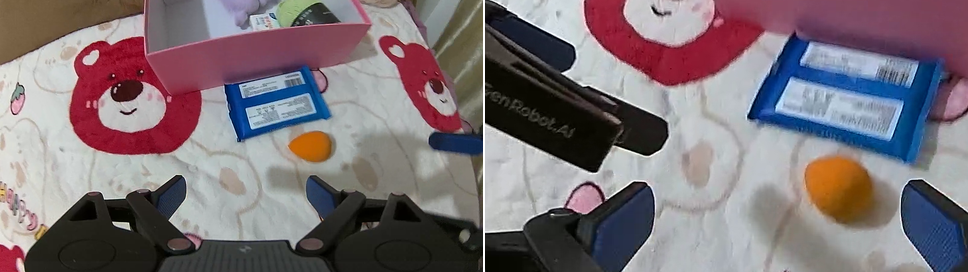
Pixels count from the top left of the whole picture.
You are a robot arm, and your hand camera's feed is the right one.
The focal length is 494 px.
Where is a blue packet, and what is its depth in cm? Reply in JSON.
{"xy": [849, 104], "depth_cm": 34.4}
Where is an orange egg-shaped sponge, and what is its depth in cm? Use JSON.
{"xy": [840, 180], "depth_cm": 29.1}
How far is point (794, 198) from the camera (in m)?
0.32
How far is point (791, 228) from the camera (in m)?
0.31
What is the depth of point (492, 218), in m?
0.34
